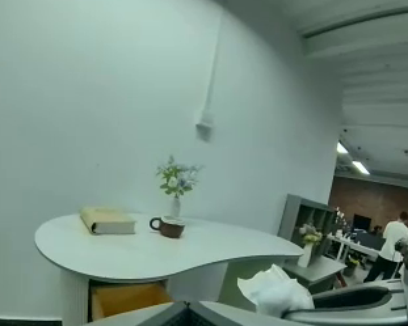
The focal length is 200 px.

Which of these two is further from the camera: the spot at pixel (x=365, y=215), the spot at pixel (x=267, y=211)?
the spot at pixel (x=365, y=215)
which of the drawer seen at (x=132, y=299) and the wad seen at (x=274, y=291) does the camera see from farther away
the drawer
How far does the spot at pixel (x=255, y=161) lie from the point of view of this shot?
144.0 centimeters
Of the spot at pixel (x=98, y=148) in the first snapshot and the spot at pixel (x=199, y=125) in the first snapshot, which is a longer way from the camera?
the spot at pixel (x=199, y=125) in the first snapshot
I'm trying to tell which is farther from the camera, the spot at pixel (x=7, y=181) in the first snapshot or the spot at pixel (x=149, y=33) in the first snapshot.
the spot at pixel (x=149, y=33) in the first snapshot
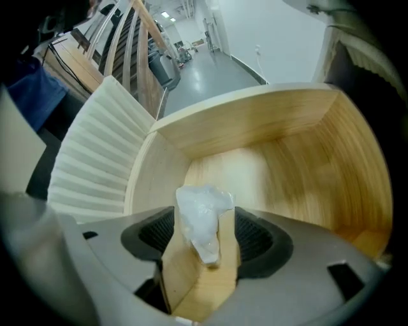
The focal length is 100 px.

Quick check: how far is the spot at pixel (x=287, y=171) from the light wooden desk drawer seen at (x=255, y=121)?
9.5 centimeters
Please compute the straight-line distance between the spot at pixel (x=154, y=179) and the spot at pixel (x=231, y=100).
12.5 centimeters
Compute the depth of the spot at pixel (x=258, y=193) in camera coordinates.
13.1 centimeters
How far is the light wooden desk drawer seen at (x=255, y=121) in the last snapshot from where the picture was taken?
11.0 centimeters
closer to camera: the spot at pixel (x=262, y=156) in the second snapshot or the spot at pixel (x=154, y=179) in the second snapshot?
the spot at pixel (x=154, y=179) in the second snapshot
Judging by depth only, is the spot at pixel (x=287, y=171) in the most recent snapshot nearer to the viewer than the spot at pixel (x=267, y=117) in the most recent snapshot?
nope
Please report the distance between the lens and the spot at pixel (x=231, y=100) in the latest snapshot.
8.2 centimeters
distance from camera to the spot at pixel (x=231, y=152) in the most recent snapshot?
17.0 centimeters
